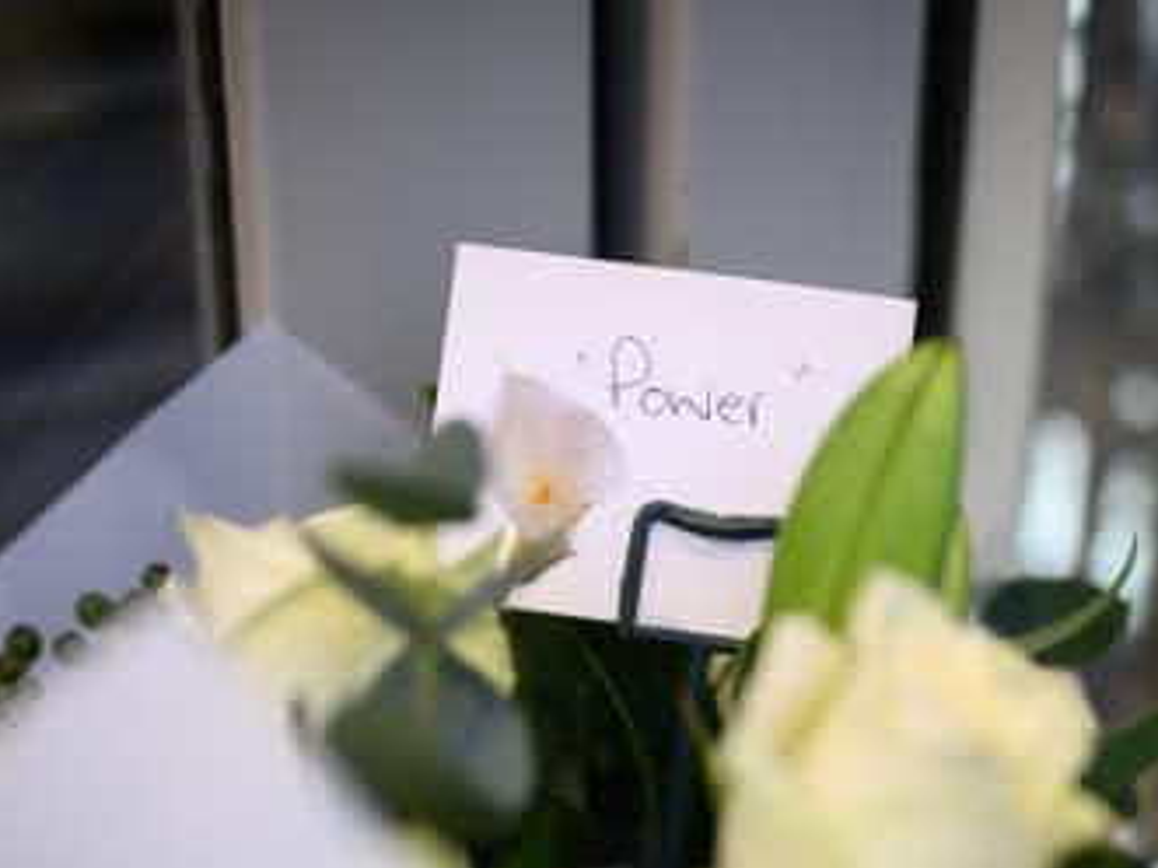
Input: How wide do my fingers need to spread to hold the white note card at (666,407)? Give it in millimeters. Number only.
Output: 81
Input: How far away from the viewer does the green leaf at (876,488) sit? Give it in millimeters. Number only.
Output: 547
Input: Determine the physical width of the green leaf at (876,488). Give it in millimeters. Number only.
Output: 29
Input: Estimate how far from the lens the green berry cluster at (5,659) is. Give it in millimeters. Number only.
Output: 635
